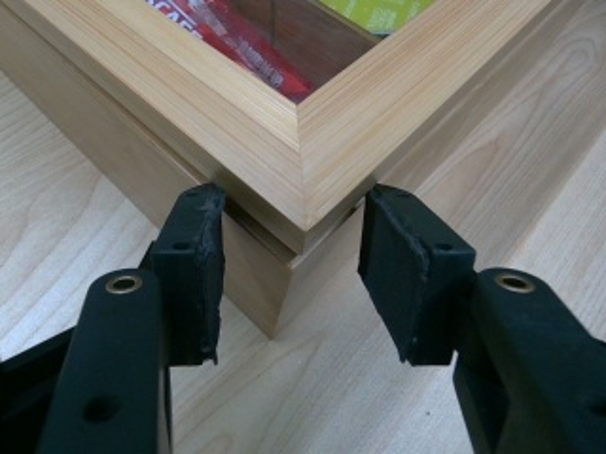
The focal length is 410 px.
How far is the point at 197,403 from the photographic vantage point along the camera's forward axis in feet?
0.483

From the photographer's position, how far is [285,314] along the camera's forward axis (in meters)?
0.133

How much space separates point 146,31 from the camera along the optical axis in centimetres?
10.4

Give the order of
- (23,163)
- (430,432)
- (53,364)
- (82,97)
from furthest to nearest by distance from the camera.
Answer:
(23,163) → (430,432) → (82,97) → (53,364)

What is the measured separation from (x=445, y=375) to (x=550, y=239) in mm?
87

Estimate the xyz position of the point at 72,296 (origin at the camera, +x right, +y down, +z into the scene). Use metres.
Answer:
(-0.093, 0.028, 0.158)

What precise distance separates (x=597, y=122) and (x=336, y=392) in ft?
0.688

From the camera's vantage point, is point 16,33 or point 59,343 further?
point 16,33

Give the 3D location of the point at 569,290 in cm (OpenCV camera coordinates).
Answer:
(11.6, 2.8, 19.0)

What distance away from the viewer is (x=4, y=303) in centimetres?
15.3

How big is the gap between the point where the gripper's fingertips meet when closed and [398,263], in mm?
32

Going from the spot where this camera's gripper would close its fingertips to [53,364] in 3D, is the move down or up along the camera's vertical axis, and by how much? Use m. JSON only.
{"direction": "down", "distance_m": 0.021}

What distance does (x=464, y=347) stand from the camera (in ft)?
0.259

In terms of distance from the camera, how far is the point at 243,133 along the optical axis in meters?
0.092

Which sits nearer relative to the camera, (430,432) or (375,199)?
(375,199)

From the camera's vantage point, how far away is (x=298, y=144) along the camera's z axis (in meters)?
0.092

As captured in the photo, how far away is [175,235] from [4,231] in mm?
138

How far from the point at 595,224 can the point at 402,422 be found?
137 mm

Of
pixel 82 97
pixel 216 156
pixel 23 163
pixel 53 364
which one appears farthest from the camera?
pixel 23 163

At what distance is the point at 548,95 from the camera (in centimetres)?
24.6

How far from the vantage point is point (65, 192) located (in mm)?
178

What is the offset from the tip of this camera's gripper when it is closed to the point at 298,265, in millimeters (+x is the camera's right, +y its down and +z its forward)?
(-1, 7, -18)

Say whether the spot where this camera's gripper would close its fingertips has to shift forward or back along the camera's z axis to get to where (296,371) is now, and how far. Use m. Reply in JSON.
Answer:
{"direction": "forward", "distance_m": 0.045}

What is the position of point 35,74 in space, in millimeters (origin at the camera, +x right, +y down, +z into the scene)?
(-115, -65, 165)

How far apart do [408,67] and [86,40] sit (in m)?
0.084

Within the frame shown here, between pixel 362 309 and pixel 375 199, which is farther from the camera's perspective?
pixel 362 309
